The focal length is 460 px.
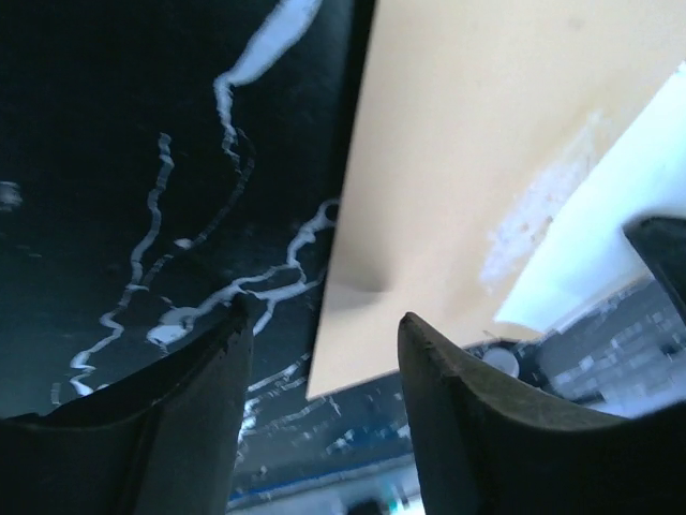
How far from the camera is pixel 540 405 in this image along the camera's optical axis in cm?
7.6

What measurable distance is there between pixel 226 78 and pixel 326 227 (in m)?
0.053

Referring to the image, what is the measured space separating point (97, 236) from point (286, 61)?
56mm

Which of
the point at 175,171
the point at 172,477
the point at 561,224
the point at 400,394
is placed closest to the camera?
the point at 172,477

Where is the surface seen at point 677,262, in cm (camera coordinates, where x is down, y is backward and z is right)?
(0.2, -16.5, 11.8)

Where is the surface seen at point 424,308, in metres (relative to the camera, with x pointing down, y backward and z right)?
(0.020, -0.186, 0.033)

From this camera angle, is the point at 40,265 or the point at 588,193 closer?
the point at 40,265

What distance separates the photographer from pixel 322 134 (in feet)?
0.329

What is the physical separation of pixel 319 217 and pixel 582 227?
0.107 meters

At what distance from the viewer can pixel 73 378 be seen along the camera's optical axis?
14.2cm

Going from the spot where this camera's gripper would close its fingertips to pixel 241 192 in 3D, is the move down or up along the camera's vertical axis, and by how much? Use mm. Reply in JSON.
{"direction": "up", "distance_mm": 34}

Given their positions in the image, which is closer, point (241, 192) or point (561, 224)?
point (241, 192)

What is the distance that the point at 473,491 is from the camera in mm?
69

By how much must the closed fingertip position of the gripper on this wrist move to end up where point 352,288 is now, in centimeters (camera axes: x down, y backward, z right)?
(-0.9, -0.5, 1.0)

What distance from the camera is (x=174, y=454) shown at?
7.3cm

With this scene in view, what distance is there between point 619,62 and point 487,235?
6.2 centimetres

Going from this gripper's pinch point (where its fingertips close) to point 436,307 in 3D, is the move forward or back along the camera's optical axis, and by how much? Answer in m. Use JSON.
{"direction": "forward", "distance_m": 0.041}

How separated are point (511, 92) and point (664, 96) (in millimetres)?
52

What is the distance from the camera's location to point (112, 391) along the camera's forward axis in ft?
0.267

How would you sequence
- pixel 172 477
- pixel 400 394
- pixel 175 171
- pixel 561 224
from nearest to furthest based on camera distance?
pixel 172 477, pixel 175 171, pixel 561 224, pixel 400 394

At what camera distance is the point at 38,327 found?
0.117 metres

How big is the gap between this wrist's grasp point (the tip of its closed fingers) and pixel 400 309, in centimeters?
4.2

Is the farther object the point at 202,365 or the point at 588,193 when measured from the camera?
the point at 588,193

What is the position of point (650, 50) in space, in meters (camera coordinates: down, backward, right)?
(-0.049, -0.112, 0.074)

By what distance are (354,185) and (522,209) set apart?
65mm

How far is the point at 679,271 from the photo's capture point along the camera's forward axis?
16.7 cm

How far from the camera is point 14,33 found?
6.5 cm
